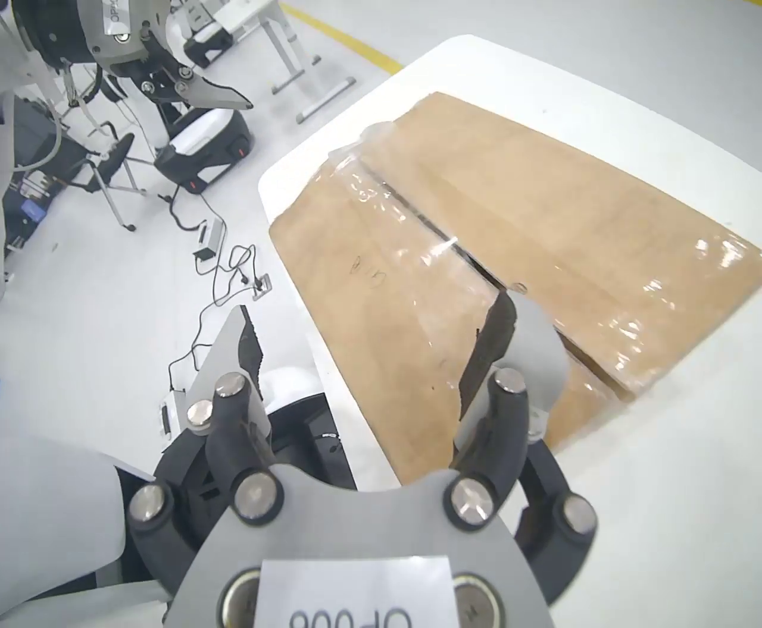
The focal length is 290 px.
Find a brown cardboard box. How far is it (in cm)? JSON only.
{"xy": [636, 275], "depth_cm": 14.9}
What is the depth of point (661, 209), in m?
0.157
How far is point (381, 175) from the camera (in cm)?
25.9
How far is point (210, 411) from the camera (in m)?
0.080
